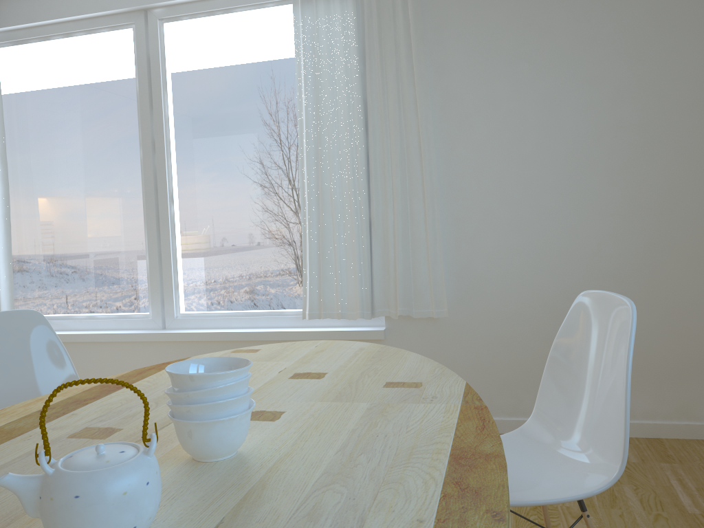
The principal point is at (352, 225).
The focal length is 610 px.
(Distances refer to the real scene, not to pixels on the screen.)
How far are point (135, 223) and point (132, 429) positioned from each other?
105 inches

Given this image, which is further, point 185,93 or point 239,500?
point 185,93

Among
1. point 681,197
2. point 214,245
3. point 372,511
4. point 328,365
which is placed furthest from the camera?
point 214,245

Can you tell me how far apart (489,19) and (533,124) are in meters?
0.58

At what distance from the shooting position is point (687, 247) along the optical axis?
2895mm

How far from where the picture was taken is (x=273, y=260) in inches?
138

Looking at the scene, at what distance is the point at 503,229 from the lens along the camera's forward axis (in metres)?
3.10

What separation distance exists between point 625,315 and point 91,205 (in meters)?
3.26

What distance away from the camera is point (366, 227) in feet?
10.4

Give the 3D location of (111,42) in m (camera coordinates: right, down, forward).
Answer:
(-1.48, -1.12, 3.74)

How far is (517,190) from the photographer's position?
3079mm

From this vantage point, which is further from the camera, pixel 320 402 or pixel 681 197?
pixel 681 197

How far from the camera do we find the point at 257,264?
11.6 feet

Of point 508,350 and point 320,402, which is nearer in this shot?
point 320,402

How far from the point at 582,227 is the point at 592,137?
45 centimetres

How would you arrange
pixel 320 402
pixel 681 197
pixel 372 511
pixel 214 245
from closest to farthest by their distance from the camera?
pixel 372 511
pixel 320 402
pixel 681 197
pixel 214 245

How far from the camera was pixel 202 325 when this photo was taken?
358 cm

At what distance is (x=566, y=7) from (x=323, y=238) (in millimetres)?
1676

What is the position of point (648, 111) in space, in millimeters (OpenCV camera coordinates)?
(1425, -551, 2924)

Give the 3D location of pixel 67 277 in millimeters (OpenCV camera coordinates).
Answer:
(-1795, 327, 3843)

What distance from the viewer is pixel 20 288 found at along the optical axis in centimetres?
393

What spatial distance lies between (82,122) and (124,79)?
15.3 inches

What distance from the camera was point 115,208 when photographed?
375 cm
